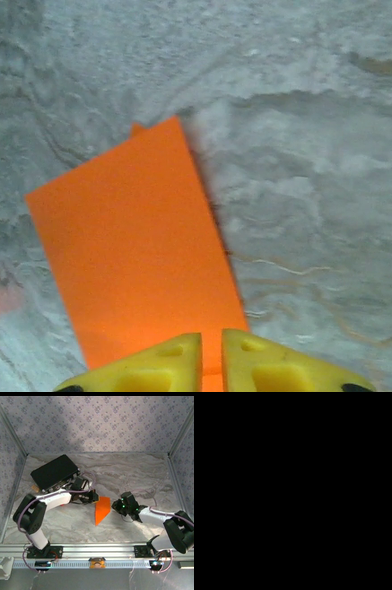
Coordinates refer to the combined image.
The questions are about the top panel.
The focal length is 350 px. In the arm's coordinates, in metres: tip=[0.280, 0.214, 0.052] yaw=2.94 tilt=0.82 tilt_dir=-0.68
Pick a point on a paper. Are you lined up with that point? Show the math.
Paper: pixel (136, 243)
Where the gripper would land if lowered straight down: (283, 311)
Gap right in the image ~ -0.070 m
Gap up in the image ~ 0.017 m
Image right, in the arm's axes = (cos(yaw), sin(yaw)) = (cos(2.94), sin(2.94)) = (-0.980, 0.200)
Image up, in the arm's axes = (-sin(yaw), cos(yaw)) = (-0.200, -0.980)
Move = gap right * image right + gap up * image up = -0.070 * (-0.980, 0.200) + 0.017 * (-0.200, -0.980) = (0.065, -0.031) m
New position = tip + move = (0.280, 0.214) + (0.065, -0.031) = (0.345, 0.183) m
Distance to move = sqrt(0.065**2 + (-0.031)**2) = 0.072 m
Lined up (within 0.02 m)? 0.072 >= 0.02, so no
